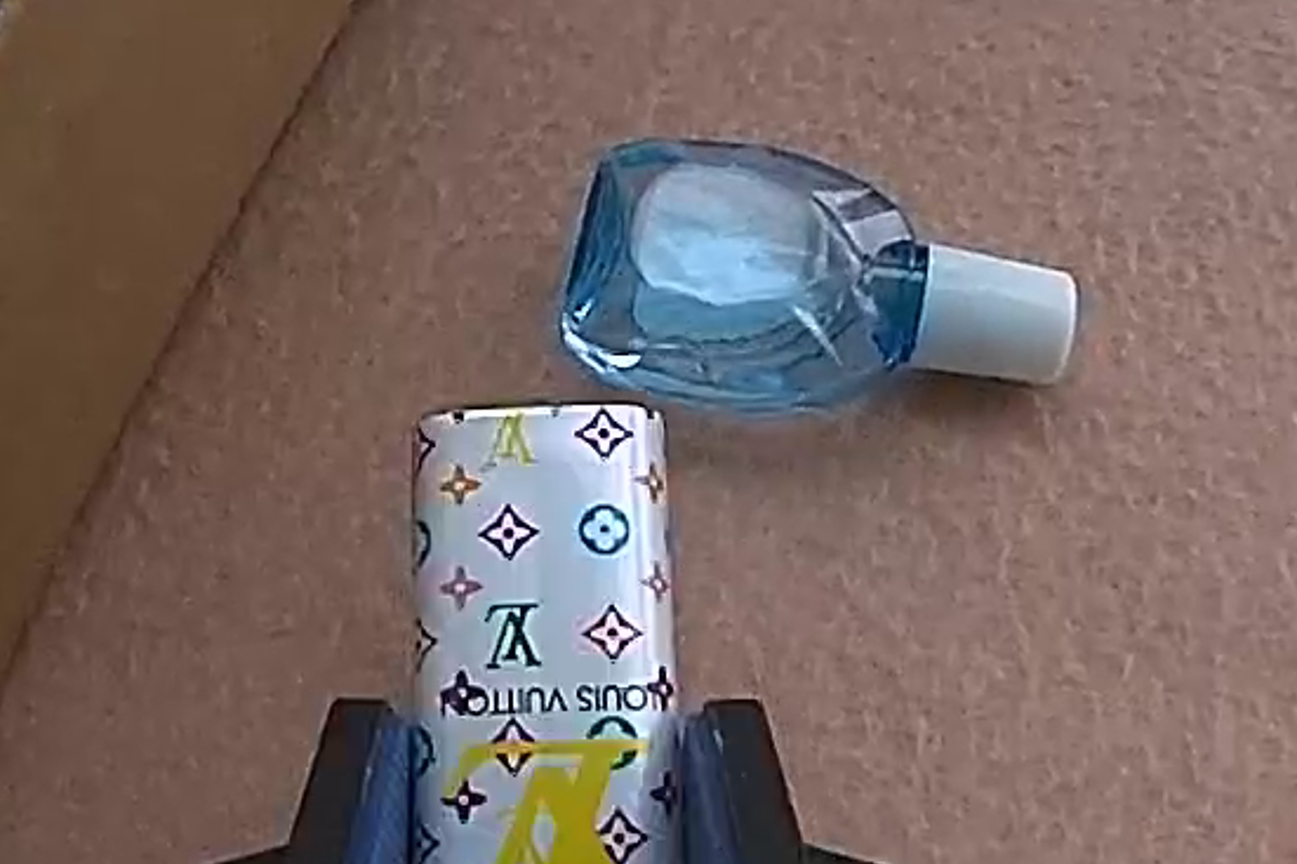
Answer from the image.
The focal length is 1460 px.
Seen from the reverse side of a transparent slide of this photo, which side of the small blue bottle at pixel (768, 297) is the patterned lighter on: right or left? right
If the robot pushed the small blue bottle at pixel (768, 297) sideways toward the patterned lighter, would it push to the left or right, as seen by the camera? left
